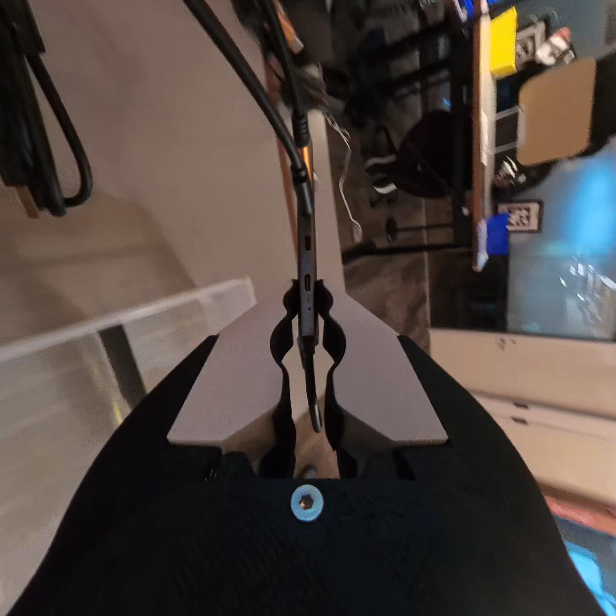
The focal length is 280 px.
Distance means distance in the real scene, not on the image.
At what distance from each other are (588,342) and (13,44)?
434.0 centimetres

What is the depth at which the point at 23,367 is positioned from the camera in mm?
268

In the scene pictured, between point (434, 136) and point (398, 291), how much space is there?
1674 mm

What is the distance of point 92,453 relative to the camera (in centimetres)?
31.5

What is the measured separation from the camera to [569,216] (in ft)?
9.374

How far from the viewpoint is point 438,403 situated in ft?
0.238

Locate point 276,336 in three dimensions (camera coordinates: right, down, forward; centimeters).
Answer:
(-1.1, 1.0, 9.8)

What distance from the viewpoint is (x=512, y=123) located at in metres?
1.277

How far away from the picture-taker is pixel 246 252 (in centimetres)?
47.7

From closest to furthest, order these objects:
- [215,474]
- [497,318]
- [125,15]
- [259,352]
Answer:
[215,474] < [259,352] < [125,15] < [497,318]

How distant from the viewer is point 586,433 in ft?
11.029

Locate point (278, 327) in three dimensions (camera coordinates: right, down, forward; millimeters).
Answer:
(-11, 7, 100)

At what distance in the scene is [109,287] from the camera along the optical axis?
32.1cm

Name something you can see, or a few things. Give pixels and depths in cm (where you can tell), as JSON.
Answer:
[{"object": "hub", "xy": [308, 298], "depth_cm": 12.6}, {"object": "black cable", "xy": [253, 90]}, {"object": "desk", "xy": [155, 152], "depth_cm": 35.2}]

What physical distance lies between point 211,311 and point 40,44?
32.4 cm

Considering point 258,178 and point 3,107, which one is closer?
point 3,107

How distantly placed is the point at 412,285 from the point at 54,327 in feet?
11.418

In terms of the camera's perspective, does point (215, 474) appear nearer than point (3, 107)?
Yes
